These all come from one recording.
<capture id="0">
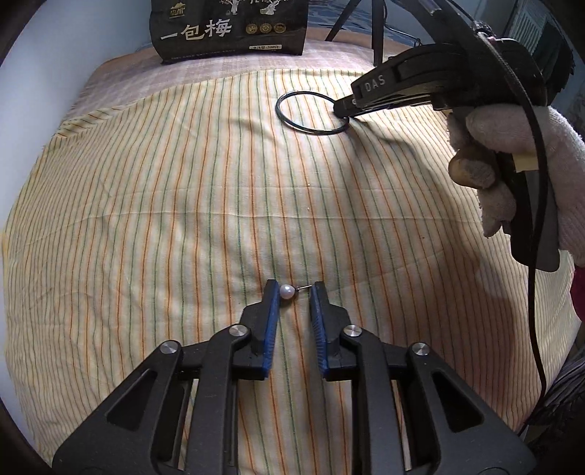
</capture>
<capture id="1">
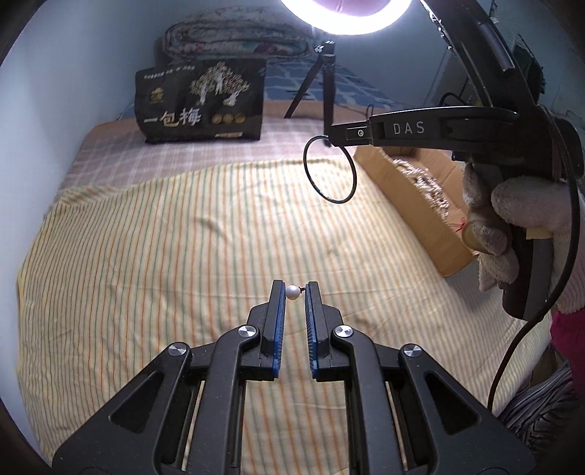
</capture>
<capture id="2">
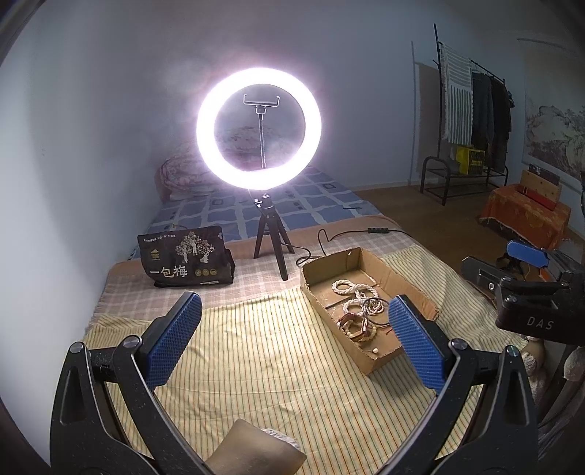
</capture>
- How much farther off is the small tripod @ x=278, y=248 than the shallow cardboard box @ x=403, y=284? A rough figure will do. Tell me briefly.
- Around 130 millimeters, I think.
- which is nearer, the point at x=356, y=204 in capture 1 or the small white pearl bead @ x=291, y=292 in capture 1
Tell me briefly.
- Going with the small white pearl bead @ x=291, y=292 in capture 1.
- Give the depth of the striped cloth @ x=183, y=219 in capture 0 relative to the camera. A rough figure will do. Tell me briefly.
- Close to 134 millimeters.
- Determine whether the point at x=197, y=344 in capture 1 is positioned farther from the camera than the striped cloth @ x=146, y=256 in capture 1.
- No.
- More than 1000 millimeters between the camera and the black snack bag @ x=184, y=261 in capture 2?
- No.
